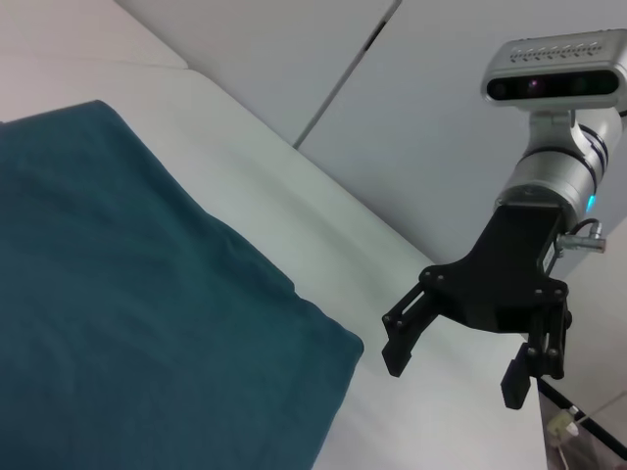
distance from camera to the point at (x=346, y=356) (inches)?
17.5

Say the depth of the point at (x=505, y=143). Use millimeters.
747

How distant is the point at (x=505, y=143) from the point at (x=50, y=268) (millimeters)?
585

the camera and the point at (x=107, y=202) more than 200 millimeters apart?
yes

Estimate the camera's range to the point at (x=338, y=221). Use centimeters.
69.9

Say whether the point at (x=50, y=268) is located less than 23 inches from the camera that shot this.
yes

